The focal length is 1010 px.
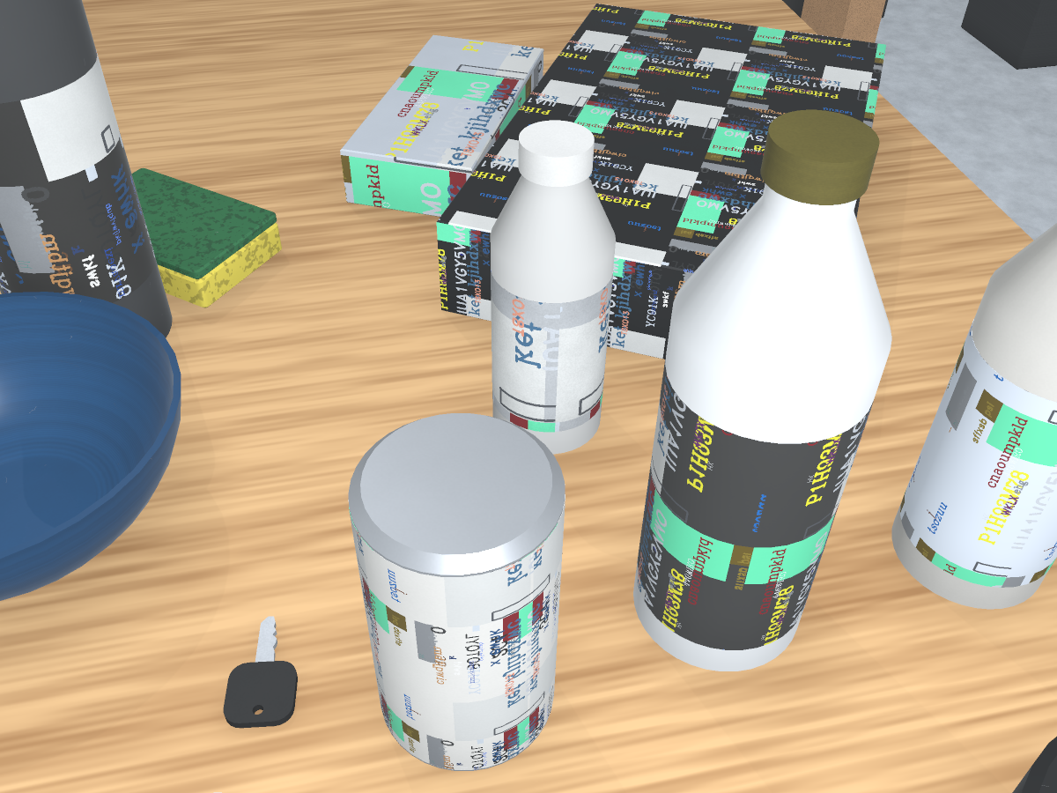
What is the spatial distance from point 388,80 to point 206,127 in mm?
144

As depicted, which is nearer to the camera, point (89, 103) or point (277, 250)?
point (89, 103)

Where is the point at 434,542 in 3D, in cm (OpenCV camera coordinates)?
(-2.7, 4.2, 28.8)

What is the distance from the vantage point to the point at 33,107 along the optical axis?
1.398ft

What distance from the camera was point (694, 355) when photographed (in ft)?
1.015

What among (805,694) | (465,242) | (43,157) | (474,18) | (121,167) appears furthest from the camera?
(474,18)

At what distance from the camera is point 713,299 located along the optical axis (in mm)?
304

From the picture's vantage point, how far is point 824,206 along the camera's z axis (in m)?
0.279

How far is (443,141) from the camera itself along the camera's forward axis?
2.061 ft

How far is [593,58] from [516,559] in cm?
47.0

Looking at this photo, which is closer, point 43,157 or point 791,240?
point 791,240

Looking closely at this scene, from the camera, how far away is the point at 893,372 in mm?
531

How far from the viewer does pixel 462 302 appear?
1.820 feet

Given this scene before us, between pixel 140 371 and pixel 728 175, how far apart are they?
0.325 m

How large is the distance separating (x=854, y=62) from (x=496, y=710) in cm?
51.9

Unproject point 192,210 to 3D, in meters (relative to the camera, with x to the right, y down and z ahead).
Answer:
(-0.196, -0.108, 0.588)

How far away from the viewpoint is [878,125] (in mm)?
731
